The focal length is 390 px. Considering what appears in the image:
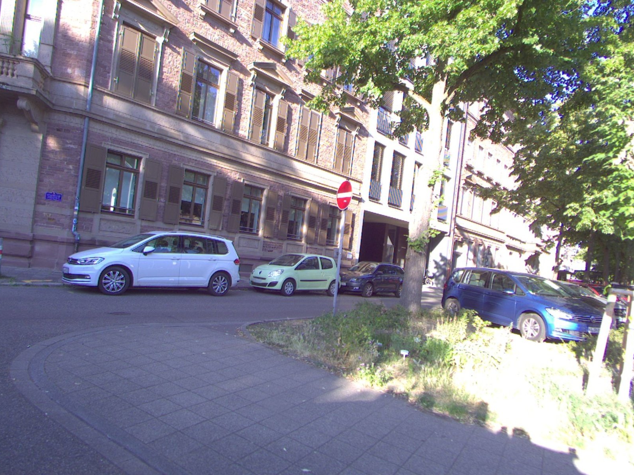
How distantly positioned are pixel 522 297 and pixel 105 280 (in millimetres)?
9958

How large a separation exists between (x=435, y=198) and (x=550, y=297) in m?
3.59

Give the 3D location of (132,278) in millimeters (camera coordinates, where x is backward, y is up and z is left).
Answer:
(-9245, -936, 4424)

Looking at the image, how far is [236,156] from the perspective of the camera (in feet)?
51.8

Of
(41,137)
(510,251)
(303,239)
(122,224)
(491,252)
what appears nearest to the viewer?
(41,137)

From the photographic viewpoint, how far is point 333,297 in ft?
48.4

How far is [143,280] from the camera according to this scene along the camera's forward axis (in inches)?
370

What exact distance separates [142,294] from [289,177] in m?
9.35

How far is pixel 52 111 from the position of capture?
37.6ft

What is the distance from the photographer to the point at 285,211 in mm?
17675

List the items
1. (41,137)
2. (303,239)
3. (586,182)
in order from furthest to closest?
(303,239) → (586,182) → (41,137)

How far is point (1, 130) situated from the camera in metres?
11.1

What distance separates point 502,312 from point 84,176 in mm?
12476

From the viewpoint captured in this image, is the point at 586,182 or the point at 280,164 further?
the point at 280,164

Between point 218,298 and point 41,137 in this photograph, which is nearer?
point 218,298

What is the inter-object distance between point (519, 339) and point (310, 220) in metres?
11.9

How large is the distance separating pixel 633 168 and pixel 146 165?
12.8 meters

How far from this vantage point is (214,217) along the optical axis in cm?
1511

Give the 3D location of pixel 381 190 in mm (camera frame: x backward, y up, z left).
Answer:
(-23232, 2631, -3818)

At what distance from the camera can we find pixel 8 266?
11078 millimetres

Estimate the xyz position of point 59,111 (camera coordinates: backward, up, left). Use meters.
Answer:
(-11.51, 3.58, 7.64)

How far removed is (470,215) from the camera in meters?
32.5

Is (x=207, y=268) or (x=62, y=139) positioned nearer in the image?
(x=207, y=268)
